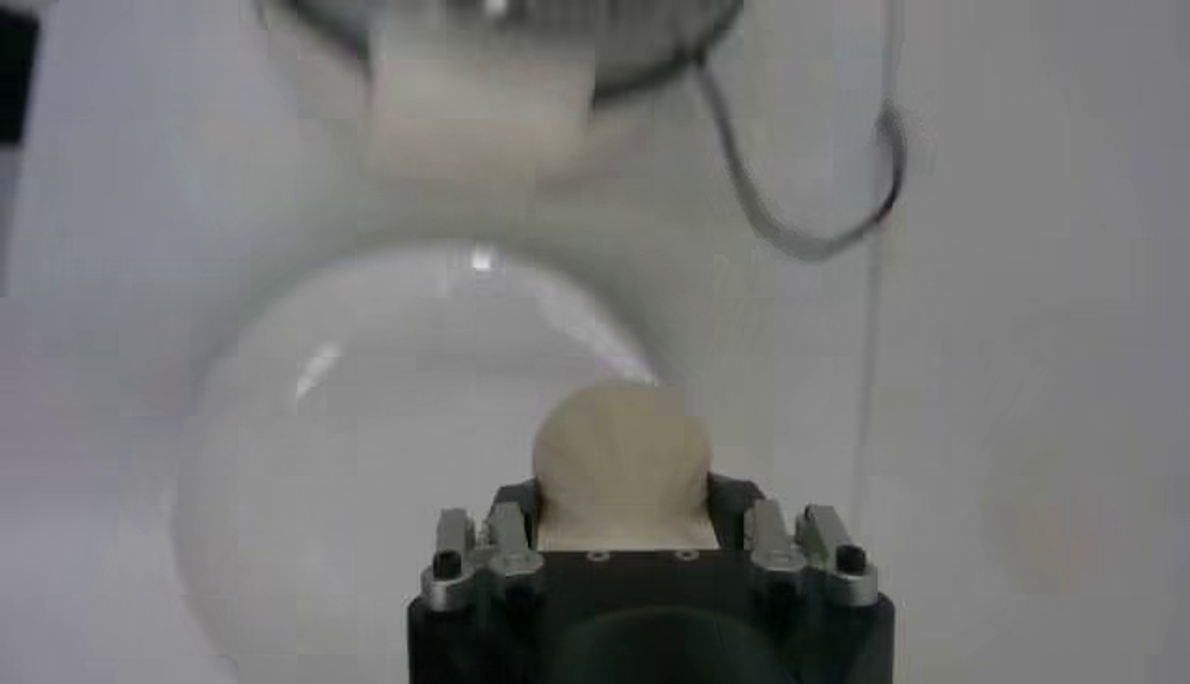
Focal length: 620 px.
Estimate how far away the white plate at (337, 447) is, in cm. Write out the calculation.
True span ~ 29.4 cm
Edges: (219, 640), (522, 261)
Apparent span = sqrt((522 - 219)**2 + (640 - 261)**2) = 485 px
Distance from the camera = focal length * true span / apparent span = 620 * 29.4 / 485 = 37.6 cm
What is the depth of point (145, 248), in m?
0.365
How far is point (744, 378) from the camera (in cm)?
48.1
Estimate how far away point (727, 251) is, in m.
0.480
